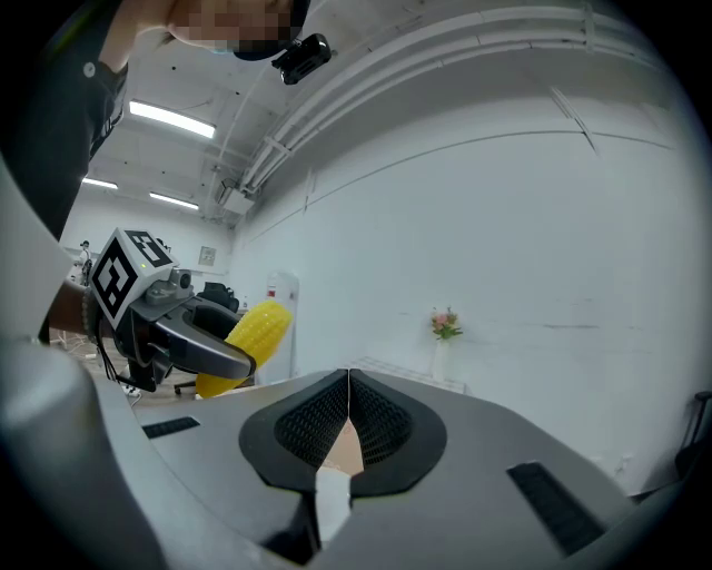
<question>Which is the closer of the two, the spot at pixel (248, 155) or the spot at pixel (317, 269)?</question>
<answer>spot at pixel (317, 269)</answer>
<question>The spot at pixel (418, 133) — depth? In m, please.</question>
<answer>0.92</answer>
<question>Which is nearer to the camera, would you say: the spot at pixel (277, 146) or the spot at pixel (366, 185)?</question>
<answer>spot at pixel (366, 185)</answer>
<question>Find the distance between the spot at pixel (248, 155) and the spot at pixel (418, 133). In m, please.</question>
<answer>2.40</answer>
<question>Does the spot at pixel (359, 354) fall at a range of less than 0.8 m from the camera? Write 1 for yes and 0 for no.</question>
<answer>0</answer>
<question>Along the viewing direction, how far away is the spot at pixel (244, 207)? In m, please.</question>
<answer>2.59</answer>
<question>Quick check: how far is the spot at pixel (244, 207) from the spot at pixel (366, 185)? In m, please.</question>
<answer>2.63</answer>
